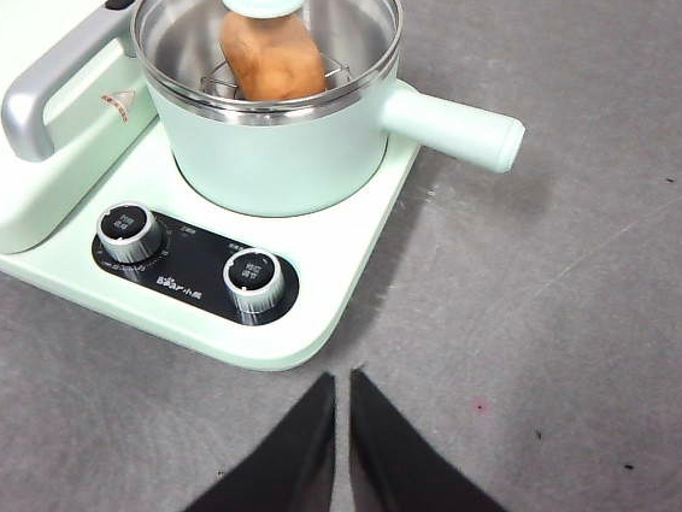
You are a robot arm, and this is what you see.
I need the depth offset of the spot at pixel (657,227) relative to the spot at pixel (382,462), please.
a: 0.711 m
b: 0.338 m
b
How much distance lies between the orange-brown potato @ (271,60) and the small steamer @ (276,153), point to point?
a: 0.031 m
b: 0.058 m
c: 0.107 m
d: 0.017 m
b
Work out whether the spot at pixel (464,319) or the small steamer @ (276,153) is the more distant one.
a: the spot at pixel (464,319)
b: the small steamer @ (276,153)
a
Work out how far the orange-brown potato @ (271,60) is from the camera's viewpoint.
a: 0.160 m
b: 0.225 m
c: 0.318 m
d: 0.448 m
c
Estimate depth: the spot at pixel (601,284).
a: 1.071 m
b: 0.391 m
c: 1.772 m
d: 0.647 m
b
